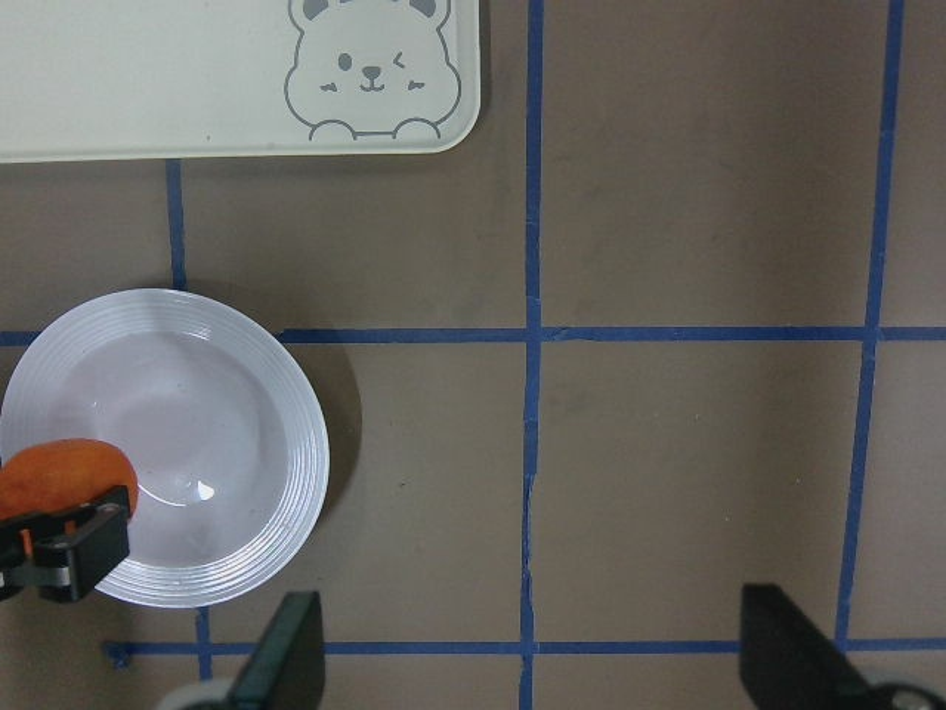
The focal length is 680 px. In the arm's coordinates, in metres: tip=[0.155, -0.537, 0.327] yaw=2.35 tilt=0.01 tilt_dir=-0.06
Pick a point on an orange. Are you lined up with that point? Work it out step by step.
Orange: at (53, 477)
Going straight down, the gripper lands at: (498, 390)
Offset right in the picture ≈ -0.253 m
Offset up in the picture ≈ -0.028 m
Picture right, in the arm's axes = (cos(yaw), sin(yaw)) = (cos(2.35), sin(2.35)) = (-0.703, 0.711)
Picture up, in the arm's axes = (-sin(yaw), cos(yaw)) = (-0.711, -0.703)
Move = offset right × picture right + offset up × picture up = -0.253 × (-0.703, 0.711) + (-0.028) × (-0.711, -0.703) = (0.198, -0.160) m
New position = tip + move = (0.155, -0.537) + (0.198, -0.160) = (0.353, -0.697) m
Distance to move = √(0.198² + (-0.160)²) = 0.255 m
Lined up (within 0.02 m)? 0.255 ≥ 0.02, so no
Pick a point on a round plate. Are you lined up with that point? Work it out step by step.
Round plate: at (166, 376)
Going straight down, the gripper lands at: (498, 390)
Offset right in the picture ≈ -0.232 m
Offset up in the picture ≈ 0.016 m
Picture right, in the arm's axes = (cos(yaw), sin(yaw)) = (cos(2.35), sin(2.35)) = (-0.703, 0.711)
Picture up, in the arm's axes = (-sin(yaw), cos(yaw)) = (-0.711, -0.703)
Move = offset right × picture right + offset up × picture up = -0.232 × (-0.703, 0.711) + 0.016 × (-0.711, -0.703) = (0.152, -0.176) m
New position = tip + move = (0.155, -0.537) + (0.152, -0.176) = (0.307, -0.713) m
Distance to move = √(0.152² + (-0.176)²) = 0.233 m
Lined up (within 0.02 m)? 0.233 ≥ 0.02, so no
